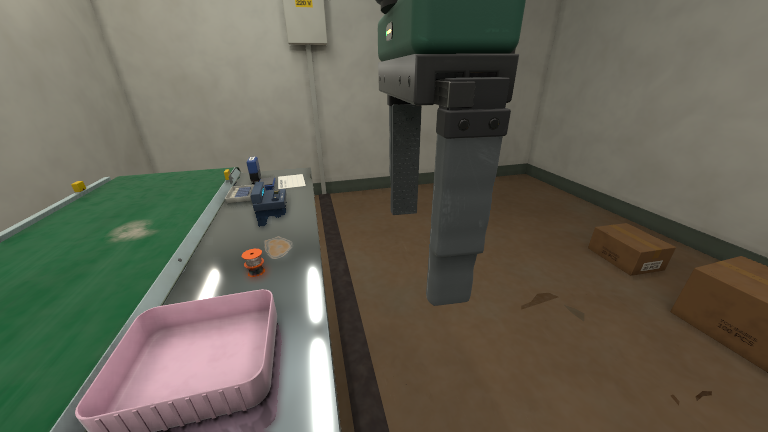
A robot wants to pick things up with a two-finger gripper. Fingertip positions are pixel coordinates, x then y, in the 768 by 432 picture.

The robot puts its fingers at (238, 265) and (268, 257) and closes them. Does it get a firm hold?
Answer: Yes

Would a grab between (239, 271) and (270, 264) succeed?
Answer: No

